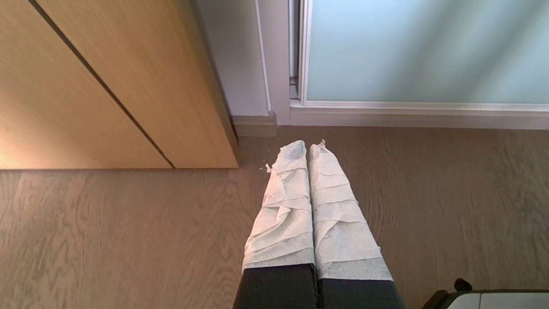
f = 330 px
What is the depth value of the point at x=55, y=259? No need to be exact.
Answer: 0.72 m
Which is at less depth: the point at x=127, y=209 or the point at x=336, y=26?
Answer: The point at x=336, y=26
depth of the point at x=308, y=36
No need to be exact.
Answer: 0.60 m
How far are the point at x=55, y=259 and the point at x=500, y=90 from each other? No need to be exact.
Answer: 1.05 m
